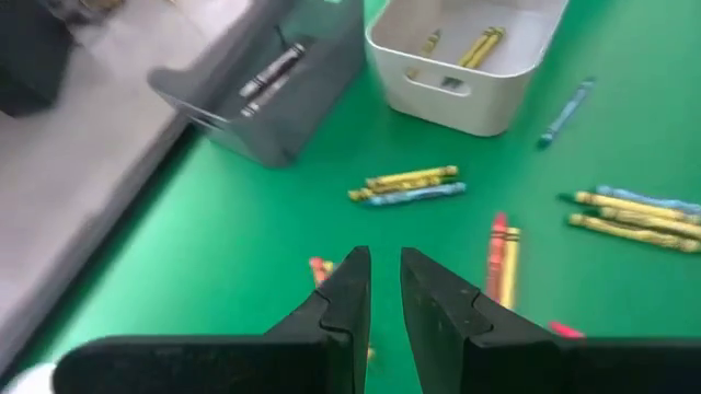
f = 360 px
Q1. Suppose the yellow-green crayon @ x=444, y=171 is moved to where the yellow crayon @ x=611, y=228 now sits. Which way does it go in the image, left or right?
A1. right

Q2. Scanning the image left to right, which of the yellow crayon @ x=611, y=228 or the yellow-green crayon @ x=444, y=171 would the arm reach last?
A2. the yellow crayon

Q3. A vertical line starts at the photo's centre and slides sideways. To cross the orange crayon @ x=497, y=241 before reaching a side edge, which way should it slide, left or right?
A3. right

